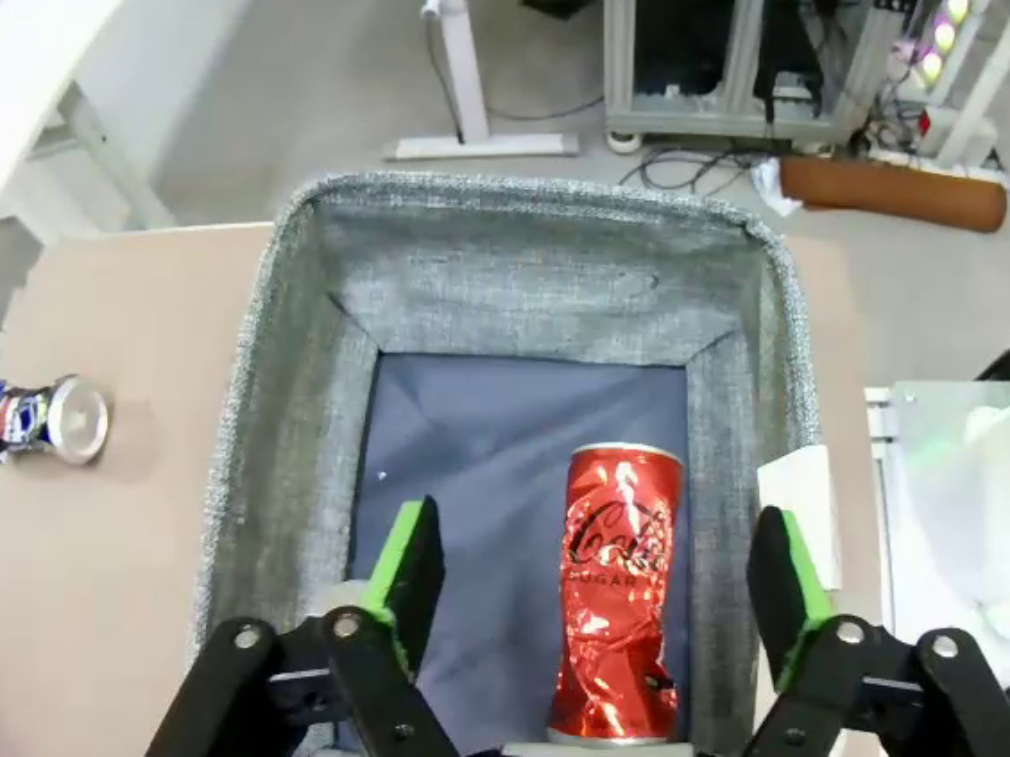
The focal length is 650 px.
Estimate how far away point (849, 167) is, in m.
1.391
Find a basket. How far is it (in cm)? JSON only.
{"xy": [518, 263], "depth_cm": 31.3}
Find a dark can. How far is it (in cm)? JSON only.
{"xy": [42, 423], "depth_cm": 29.9}
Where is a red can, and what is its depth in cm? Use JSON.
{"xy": [618, 621], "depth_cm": 24.0}
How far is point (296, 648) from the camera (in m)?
0.094
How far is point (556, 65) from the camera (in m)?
1.609
